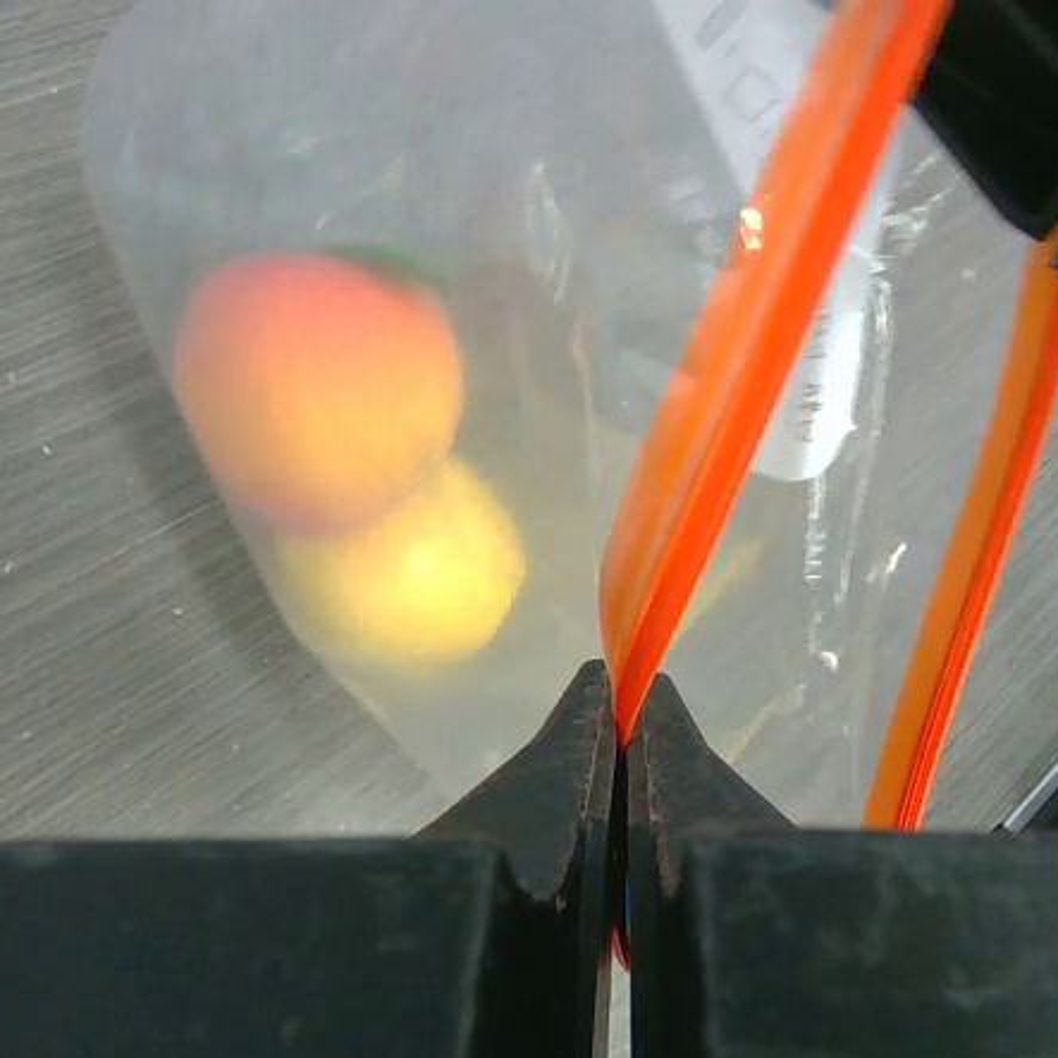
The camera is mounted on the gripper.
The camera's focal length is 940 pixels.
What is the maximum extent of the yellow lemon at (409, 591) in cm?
around 9.4 centimeters
